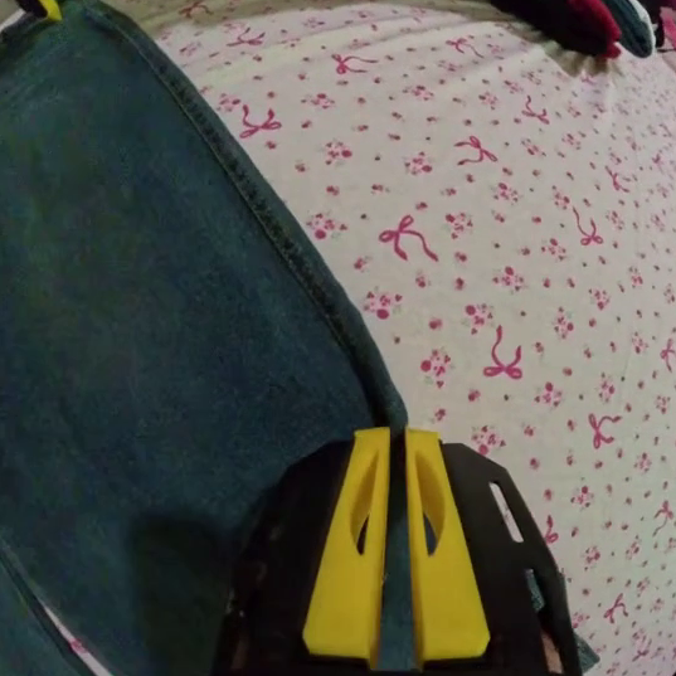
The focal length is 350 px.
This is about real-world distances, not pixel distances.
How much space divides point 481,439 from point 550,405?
0.204ft

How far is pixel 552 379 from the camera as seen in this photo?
220mm

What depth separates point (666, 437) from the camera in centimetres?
22.1

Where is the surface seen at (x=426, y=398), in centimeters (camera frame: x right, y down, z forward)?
(5.4, 3.6, 20.9)

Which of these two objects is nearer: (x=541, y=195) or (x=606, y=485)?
(x=606, y=485)

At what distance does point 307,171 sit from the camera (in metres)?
0.236

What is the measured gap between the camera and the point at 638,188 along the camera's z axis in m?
0.276

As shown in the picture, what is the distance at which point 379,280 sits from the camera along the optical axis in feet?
0.732

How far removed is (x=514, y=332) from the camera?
0.736ft

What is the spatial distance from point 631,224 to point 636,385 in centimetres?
16.0

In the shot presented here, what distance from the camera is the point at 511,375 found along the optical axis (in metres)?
0.218

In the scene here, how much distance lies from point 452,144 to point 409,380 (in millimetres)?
190

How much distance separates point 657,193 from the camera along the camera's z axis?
281 millimetres

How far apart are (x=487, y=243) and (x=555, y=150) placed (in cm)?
14.3

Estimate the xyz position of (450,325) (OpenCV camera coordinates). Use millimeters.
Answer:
(71, -10, 221)

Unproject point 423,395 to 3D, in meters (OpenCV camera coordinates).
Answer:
(0.052, 0.034, 0.209)

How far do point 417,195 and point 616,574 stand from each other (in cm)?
35.1

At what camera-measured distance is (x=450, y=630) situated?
1.85 inches

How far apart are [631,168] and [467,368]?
1.041ft

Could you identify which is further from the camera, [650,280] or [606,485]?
[650,280]
